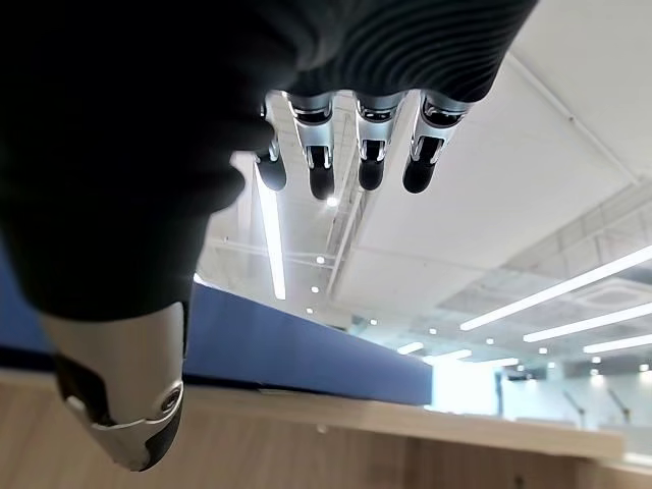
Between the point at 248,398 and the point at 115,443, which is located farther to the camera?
the point at 248,398

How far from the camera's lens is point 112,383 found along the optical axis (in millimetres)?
69

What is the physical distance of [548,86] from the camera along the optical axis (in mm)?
1124

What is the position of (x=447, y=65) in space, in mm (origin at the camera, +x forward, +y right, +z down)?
(82, 35, -50)

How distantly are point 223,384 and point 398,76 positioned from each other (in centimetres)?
17.2

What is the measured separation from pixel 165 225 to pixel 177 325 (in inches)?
1.21

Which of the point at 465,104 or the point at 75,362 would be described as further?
the point at 465,104

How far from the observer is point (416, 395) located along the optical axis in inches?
9.60

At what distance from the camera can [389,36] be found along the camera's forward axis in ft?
0.231

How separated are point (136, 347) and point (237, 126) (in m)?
0.051

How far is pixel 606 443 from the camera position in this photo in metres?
0.235

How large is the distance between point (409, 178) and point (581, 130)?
1.517 m

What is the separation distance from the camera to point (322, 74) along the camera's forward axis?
8.3cm

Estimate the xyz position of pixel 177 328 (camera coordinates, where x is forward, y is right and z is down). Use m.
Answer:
(0.077, -0.031, 0.016)

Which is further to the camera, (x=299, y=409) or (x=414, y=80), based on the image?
(x=299, y=409)

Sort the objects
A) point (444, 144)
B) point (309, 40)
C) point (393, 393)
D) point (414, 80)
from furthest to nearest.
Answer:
point (393, 393) > point (444, 144) > point (414, 80) > point (309, 40)

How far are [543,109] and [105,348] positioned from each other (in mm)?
1573

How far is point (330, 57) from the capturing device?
7.4 centimetres

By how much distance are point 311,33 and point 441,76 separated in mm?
43

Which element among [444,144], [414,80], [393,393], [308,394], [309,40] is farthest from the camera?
[393,393]

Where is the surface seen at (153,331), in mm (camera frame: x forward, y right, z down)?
(71, -34, 15)

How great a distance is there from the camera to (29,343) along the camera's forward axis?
0.139 m

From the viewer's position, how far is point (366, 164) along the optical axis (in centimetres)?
18.1
